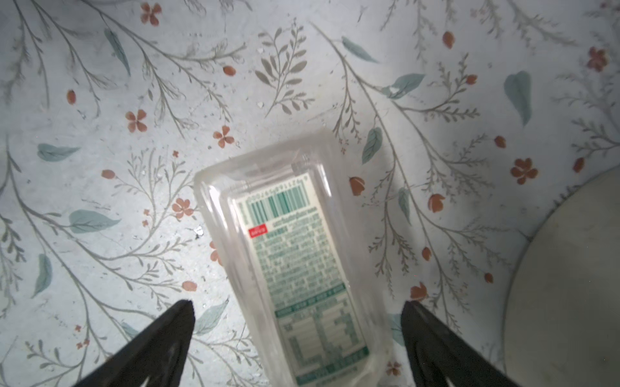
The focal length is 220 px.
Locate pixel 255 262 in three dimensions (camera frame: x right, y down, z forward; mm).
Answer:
(-15, 23, 73)

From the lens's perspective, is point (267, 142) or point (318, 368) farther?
point (267, 142)

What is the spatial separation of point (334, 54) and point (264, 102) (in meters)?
0.052

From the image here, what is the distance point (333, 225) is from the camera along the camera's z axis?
0.075 m

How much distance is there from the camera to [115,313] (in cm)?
13.8

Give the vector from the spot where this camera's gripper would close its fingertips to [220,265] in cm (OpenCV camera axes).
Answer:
(-4.9, -0.5, 4.4)

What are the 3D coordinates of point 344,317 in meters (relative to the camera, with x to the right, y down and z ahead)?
(0.017, 0.044, 0.079)

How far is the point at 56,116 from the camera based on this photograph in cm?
13.4

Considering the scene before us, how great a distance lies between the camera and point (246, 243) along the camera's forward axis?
7.2cm

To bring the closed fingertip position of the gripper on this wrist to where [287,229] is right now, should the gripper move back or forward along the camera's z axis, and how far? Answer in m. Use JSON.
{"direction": "back", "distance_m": 0.021}

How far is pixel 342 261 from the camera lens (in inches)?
3.03

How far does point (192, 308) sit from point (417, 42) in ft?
0.611

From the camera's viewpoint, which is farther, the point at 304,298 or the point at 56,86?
the point at 56,86

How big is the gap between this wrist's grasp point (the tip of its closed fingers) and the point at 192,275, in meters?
0.080

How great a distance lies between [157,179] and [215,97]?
60 millimetres

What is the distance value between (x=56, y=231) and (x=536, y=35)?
0.324 metres

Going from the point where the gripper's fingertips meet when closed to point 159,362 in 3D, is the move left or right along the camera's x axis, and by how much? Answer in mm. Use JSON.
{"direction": "left", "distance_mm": 46}

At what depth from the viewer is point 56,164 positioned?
13.5 centimetres

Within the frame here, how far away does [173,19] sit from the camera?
0.134 meters

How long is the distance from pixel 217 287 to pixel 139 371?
0.076m

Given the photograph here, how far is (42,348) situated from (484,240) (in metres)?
0.291

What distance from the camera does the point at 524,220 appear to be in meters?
0.141

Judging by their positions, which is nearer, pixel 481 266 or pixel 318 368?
pixel 318 368

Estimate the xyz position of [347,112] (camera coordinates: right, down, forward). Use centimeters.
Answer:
(3.1, -4.5, 13.7)

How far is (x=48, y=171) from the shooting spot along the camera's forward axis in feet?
0.443
